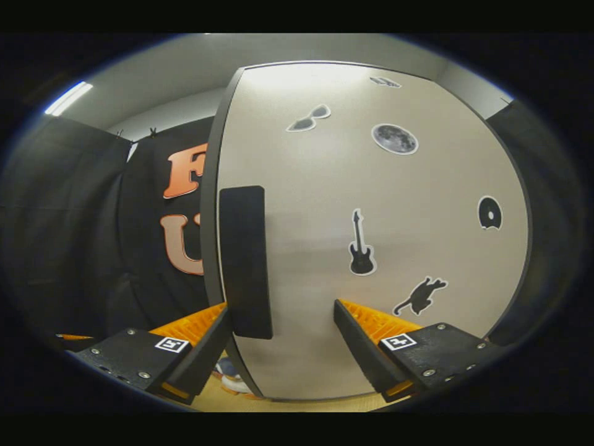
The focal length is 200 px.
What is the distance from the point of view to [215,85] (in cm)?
101.3

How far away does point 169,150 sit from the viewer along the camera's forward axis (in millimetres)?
568

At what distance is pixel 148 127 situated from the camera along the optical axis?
2.718 ft

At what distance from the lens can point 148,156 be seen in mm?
543

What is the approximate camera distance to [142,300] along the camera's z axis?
506mm
